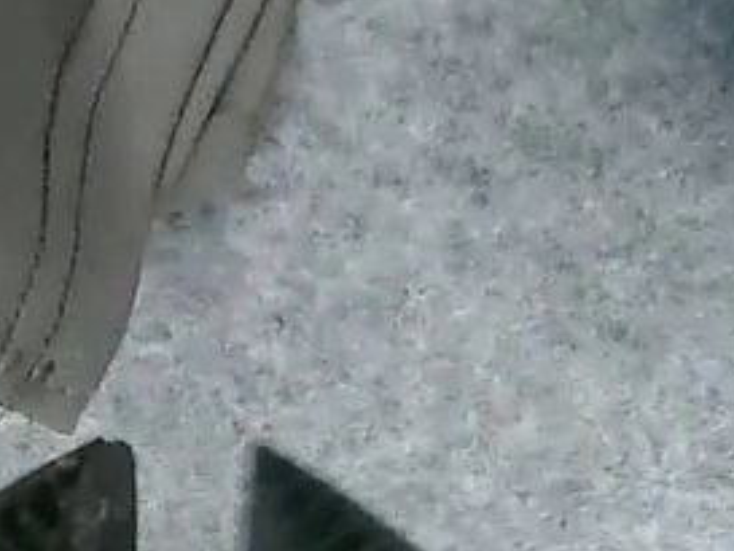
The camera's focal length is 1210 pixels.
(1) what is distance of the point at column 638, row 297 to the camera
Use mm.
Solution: Somewhere near 208 mm.
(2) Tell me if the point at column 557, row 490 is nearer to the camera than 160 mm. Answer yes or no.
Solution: No.
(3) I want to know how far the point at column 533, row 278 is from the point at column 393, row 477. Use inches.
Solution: Best guess: 1.7 in.
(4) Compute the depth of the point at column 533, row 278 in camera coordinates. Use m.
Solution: 0.204 m.
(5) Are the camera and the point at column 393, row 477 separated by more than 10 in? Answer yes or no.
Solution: No.
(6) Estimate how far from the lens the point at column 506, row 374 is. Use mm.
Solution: Close to 209 mm.
